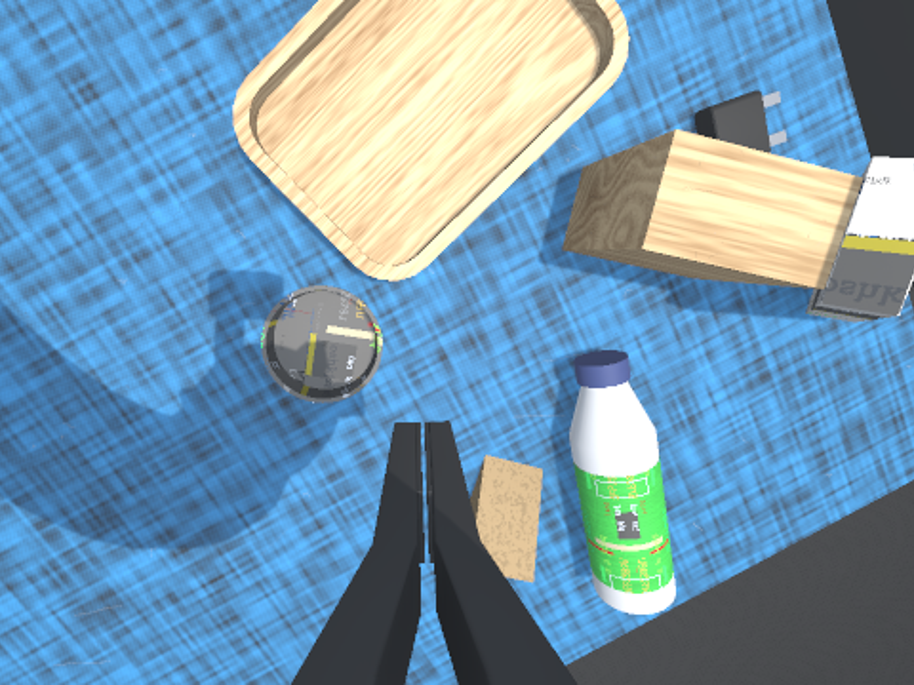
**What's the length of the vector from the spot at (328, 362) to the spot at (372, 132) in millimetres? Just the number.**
132

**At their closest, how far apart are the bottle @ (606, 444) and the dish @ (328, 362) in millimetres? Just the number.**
113

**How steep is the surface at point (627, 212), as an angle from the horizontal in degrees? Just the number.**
90

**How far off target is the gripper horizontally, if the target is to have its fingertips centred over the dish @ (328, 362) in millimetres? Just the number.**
41

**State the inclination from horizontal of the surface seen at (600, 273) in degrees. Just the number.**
0

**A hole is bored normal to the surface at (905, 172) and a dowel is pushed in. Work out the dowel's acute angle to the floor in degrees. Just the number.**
46

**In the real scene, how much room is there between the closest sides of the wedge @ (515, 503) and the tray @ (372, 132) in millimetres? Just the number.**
127

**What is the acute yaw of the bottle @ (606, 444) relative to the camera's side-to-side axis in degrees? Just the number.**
78

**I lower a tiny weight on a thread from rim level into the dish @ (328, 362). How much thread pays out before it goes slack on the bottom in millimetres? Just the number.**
14

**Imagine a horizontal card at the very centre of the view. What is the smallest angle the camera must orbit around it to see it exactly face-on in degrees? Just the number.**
15

